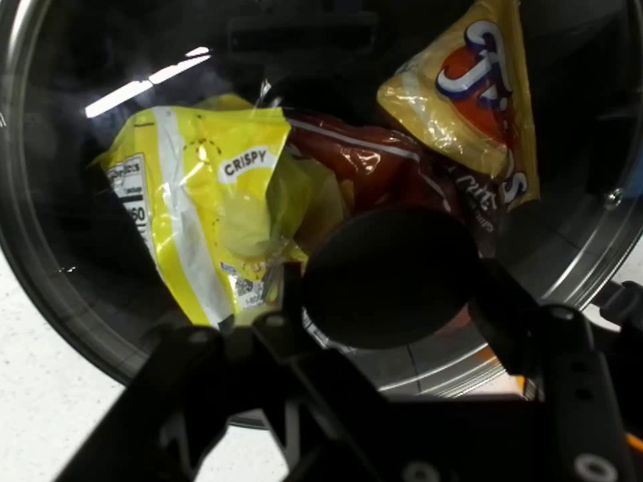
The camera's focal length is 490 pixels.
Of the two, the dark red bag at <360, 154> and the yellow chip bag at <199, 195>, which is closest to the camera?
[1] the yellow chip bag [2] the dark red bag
[1]
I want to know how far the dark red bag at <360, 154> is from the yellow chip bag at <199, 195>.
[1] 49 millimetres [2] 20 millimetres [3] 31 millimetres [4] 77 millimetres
[4]
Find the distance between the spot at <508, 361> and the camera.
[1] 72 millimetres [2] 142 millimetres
[2]
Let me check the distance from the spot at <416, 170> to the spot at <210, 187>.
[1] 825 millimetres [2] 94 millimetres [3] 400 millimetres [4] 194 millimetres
[2]
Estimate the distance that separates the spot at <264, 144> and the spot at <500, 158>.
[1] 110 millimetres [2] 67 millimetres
[1]
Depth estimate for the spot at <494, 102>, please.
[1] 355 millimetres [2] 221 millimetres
[2]
